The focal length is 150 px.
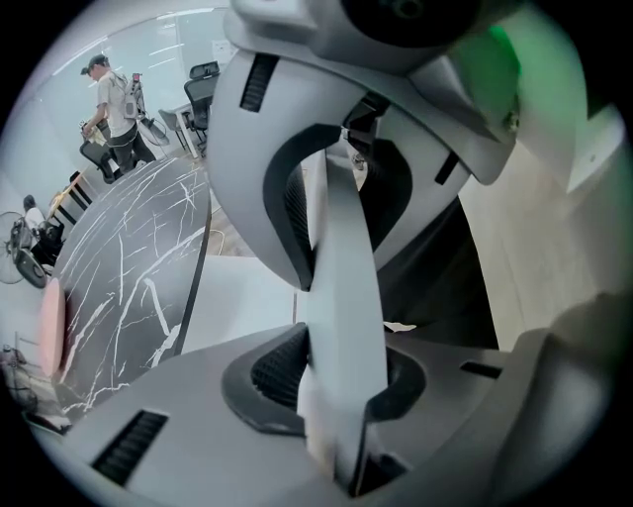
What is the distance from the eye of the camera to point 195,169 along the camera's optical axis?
0.28 m

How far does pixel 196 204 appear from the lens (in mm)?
224

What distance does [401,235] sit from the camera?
0.08 metres

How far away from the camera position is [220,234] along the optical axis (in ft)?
3.26

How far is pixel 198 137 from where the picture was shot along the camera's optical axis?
174.7cm

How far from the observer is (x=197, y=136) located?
175.1 centimetres

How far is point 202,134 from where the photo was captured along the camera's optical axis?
1.70 meters

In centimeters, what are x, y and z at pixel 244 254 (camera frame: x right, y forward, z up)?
(-48.1, 93.7, -2.3)

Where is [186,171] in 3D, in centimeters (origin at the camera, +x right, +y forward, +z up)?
(-32.3, 27.2, 19.7)

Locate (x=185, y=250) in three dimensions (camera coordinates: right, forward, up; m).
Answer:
(-0.195, 0.179, 0.002)

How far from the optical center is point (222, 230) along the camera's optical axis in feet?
3.32

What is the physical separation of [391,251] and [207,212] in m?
0.28

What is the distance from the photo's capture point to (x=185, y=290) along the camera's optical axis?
0.501 feet
